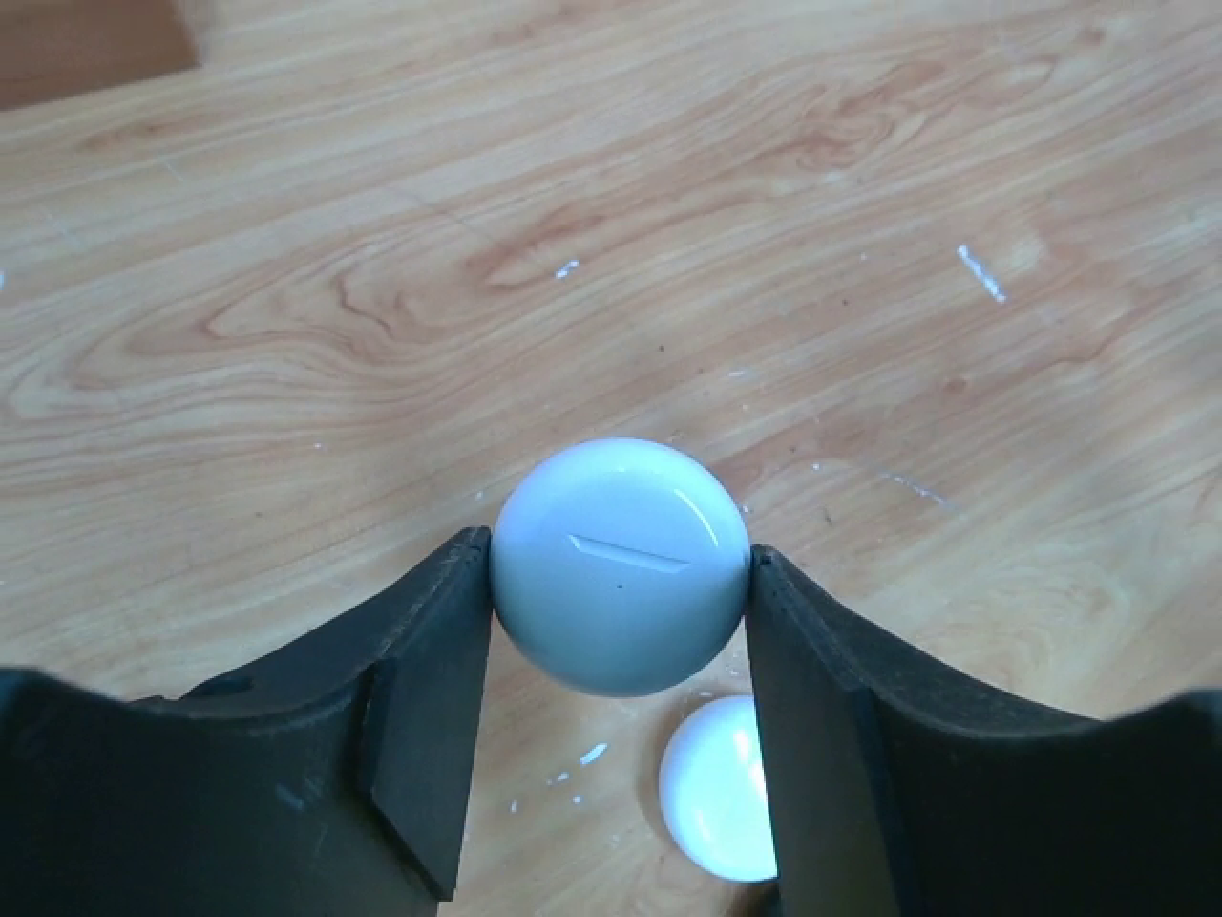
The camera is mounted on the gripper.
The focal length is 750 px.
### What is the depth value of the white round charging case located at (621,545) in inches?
5.1in.

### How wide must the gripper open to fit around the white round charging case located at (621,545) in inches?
1.8in.

